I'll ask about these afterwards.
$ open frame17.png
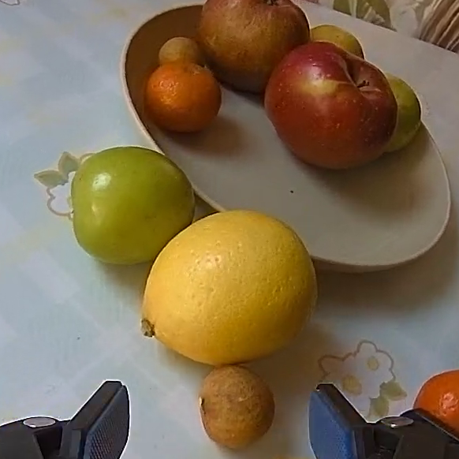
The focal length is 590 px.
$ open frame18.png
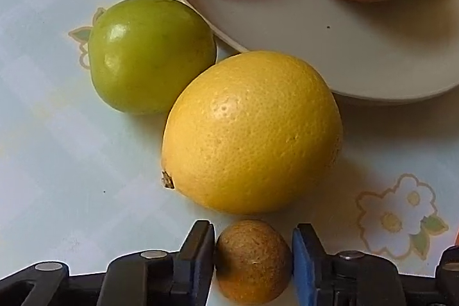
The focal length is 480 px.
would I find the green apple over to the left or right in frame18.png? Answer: left
